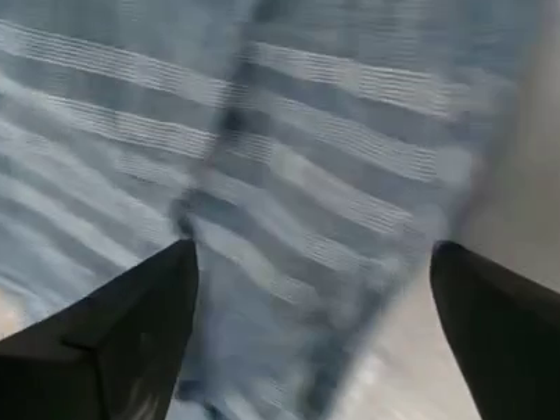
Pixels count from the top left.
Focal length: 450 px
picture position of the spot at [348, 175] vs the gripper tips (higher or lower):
higher
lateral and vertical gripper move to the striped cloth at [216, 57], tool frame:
2.8 centimetres left and 4.4 centimetres up
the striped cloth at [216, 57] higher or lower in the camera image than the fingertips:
higher
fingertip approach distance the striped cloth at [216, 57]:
4.7 centimetres
